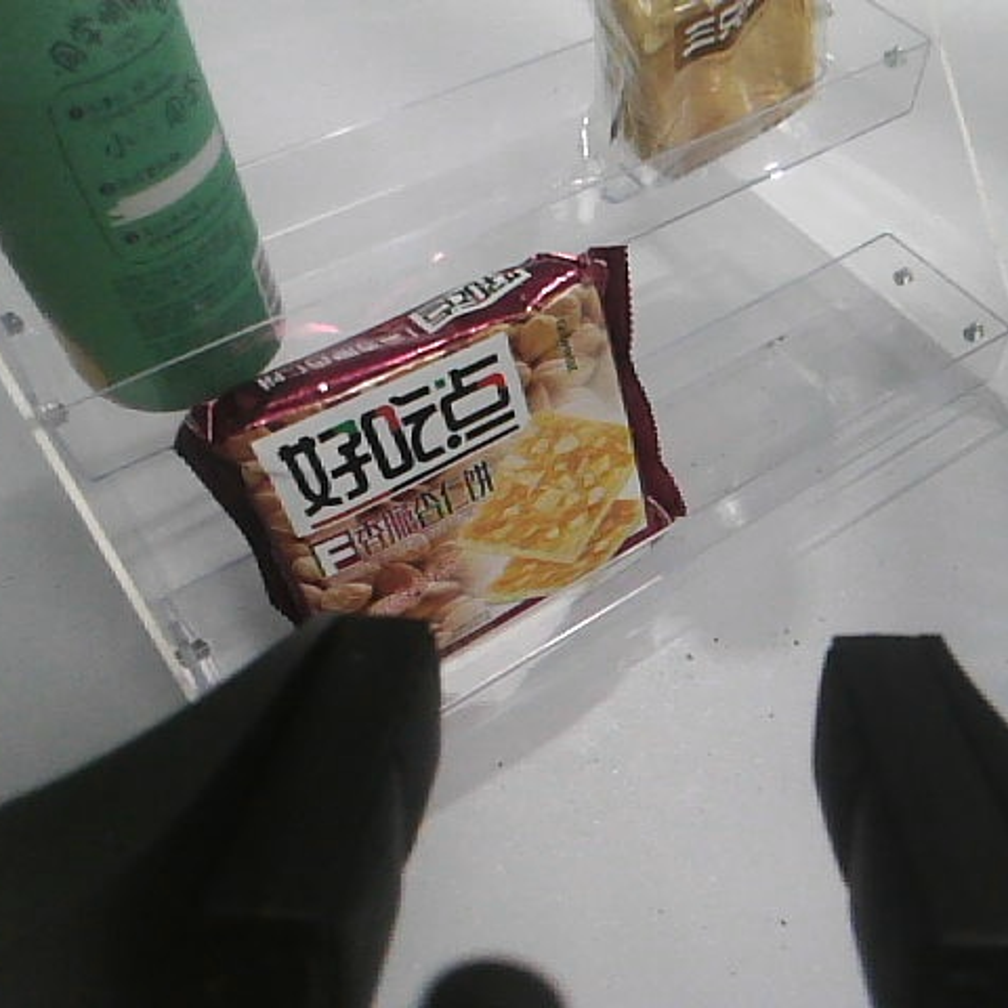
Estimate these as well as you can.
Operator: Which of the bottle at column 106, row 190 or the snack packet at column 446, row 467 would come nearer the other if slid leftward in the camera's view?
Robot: The snack packet
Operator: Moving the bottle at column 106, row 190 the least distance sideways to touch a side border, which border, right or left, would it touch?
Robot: Left
